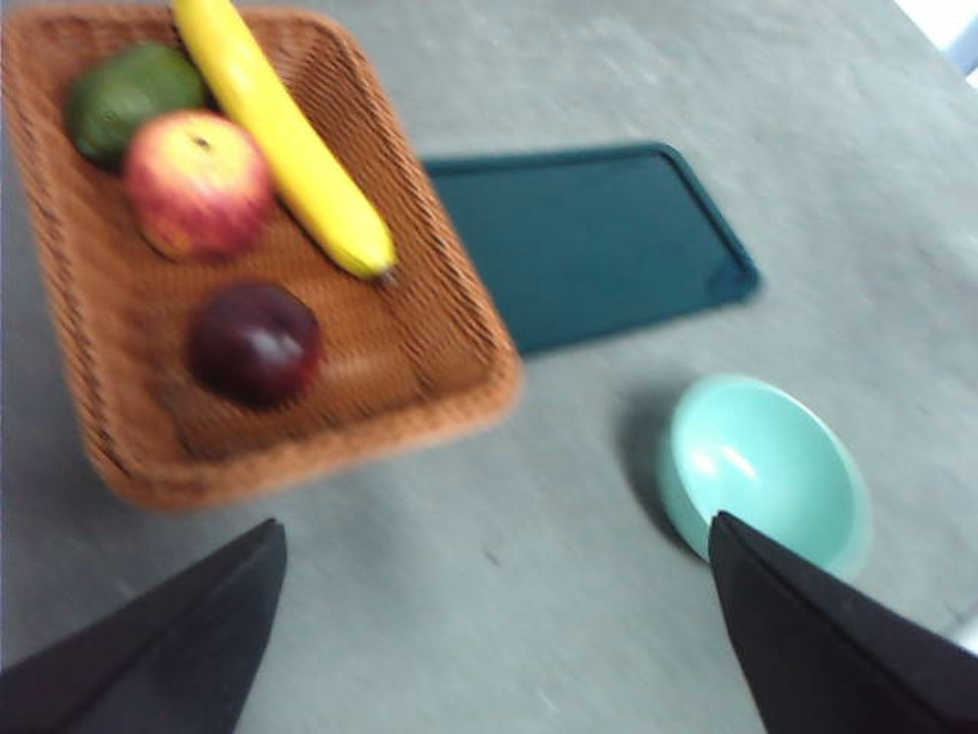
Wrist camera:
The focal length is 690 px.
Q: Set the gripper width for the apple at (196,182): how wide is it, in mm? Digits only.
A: 67
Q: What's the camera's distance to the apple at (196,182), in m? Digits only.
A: 0.332
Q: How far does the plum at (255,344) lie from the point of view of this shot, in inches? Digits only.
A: 12.4
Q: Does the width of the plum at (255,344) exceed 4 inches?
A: no
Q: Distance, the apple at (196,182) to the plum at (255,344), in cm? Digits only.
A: 8.7
